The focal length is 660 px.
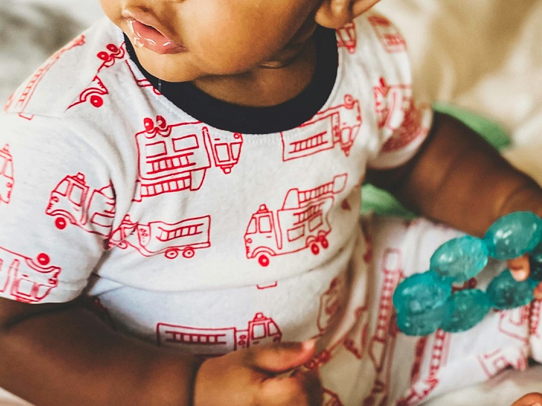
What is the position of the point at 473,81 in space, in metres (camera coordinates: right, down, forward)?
(0.31, -0.19, 1.01)

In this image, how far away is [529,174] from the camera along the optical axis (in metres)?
0.79

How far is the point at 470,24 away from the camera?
103 centimetres

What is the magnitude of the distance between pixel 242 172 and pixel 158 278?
110mm

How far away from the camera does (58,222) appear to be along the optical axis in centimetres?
46

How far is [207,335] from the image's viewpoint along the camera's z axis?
1.85 ft

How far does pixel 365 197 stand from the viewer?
84cm

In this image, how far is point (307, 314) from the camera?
0.59 meters

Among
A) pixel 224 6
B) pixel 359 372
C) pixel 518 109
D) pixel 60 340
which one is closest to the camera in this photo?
pixel 224 6

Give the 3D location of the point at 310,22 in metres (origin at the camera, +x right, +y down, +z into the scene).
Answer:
(0.03, -0.14, 0.50)

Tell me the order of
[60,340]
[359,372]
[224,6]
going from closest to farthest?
[224,6] → [60,340] → [359,372]

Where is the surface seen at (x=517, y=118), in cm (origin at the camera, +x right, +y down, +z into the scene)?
(35, -12, 95)

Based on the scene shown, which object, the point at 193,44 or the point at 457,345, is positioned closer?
the point at 193,44

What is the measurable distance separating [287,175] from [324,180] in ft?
0.13

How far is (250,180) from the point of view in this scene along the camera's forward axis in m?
0.53

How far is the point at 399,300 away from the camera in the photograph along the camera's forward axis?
1.97 feet

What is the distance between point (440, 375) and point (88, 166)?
405mm

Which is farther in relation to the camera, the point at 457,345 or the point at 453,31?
the point at 453,31

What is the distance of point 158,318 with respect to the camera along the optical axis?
0.56 m

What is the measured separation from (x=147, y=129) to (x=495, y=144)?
58 centimetres

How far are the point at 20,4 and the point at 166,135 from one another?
1.91 ft

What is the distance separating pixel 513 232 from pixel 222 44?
12.2 inches
